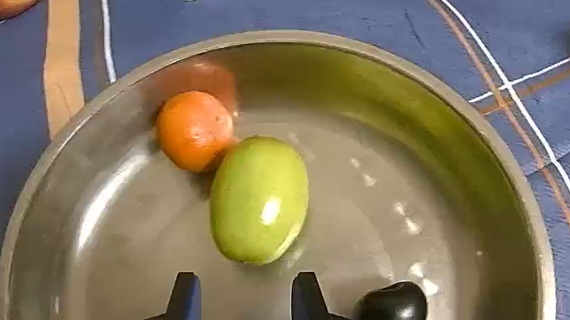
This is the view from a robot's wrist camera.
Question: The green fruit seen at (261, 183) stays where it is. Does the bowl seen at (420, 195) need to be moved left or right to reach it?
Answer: Left.

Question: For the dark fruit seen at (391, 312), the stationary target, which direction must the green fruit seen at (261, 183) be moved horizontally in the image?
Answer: Right.

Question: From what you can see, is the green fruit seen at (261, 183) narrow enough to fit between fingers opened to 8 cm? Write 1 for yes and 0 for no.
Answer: 1

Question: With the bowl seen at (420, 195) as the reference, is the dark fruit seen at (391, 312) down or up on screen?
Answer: Down.

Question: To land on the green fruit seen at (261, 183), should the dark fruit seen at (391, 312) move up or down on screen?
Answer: Up.

